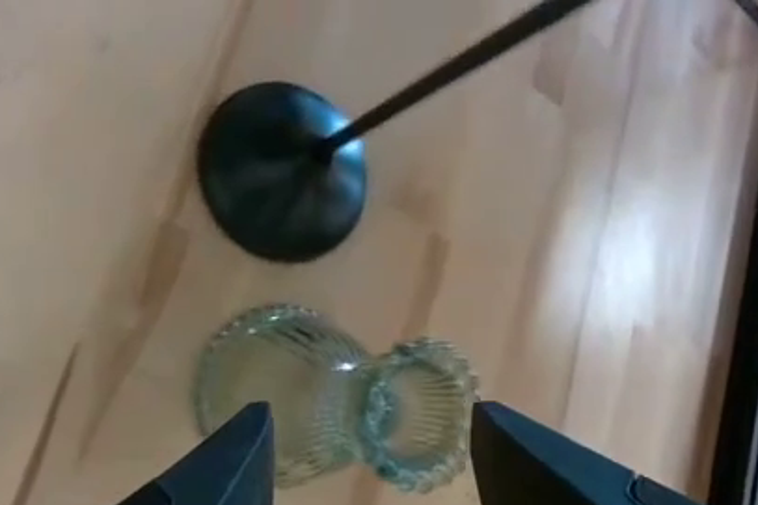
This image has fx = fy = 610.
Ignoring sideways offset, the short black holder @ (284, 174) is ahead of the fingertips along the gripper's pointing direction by 5 in.
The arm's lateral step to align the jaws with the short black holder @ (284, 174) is 1 in to the left.
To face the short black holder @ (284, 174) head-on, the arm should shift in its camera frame up.
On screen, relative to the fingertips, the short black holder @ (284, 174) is higher.
